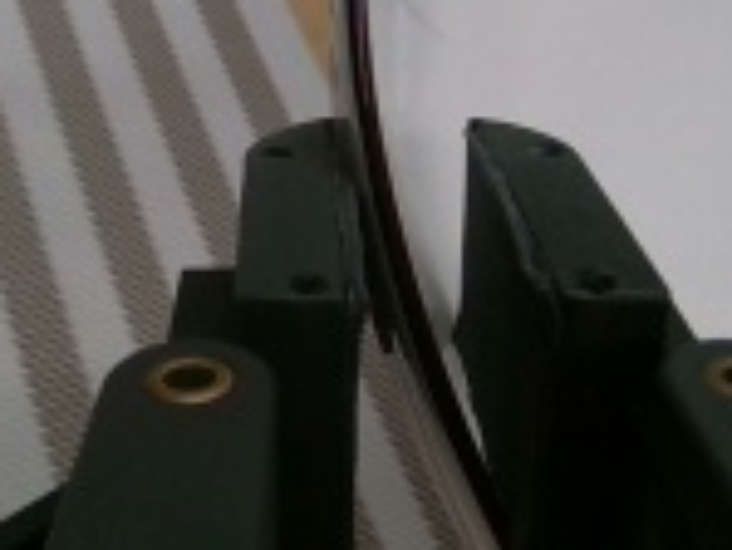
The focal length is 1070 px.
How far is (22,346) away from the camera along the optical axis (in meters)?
0.200

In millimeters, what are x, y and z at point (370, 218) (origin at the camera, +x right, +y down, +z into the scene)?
(0, -5, 89)

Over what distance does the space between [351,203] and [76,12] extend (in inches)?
7.06

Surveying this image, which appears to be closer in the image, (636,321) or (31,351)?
(636,321)

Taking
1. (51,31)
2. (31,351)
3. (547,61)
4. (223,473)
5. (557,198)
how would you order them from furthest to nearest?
1. (51,31)
2. (31,351)
3. (547,61)
4. (557,198)
5. (223,473)

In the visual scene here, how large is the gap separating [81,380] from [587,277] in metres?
0.145

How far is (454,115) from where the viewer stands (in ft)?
0.424

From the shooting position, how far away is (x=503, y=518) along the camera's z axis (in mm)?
84

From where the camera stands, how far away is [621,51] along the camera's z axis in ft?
0.527

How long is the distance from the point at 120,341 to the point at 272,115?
0.243ft

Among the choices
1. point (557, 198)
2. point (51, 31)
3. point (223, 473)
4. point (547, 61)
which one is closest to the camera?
point (223, 473)

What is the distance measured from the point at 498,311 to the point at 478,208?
0.036ft

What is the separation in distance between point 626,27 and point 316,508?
0.108 metres

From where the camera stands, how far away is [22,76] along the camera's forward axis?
0.230m

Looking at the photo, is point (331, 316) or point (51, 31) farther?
point (51, 31)

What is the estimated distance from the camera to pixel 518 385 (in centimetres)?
8.1

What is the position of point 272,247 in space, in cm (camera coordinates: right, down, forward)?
(-0.7, -0.2, 8.1)

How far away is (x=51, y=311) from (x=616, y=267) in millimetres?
152

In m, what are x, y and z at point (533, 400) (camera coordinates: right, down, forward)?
(0.012, 0.009, 0.078)

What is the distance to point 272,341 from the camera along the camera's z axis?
7.5cm

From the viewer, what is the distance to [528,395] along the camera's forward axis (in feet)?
0.258

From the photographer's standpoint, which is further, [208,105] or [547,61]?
[208,105]

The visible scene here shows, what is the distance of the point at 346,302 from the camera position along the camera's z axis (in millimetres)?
76
